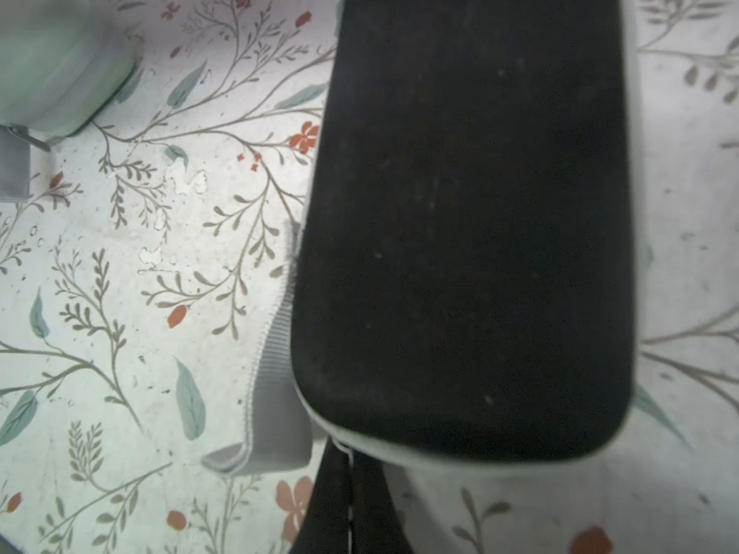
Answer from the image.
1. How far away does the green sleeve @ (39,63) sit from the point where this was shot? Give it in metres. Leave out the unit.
0.142
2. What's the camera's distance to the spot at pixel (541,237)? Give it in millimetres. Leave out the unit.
90
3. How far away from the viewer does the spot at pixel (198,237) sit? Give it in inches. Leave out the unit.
5.4
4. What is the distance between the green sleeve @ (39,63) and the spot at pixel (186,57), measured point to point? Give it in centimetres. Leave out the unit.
6.8
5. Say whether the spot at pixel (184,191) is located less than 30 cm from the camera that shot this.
Yes
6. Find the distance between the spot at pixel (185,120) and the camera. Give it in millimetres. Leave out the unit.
157
